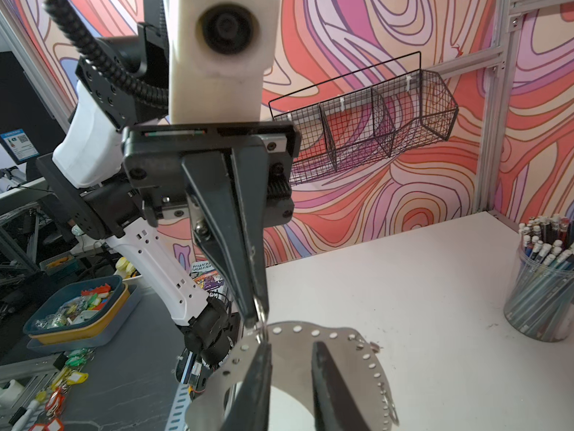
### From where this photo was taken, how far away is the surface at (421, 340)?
roughly 46.4 centimeters

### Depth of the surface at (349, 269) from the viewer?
roughly 66.2 centimeters

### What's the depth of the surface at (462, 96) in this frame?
roughly 61.3 centimeters

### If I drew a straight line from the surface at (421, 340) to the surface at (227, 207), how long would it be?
roughly 49.6 centimeters

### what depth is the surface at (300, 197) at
roughly 73.5 centimeters

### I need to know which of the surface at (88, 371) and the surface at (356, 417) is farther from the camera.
the surface at (88, 371)

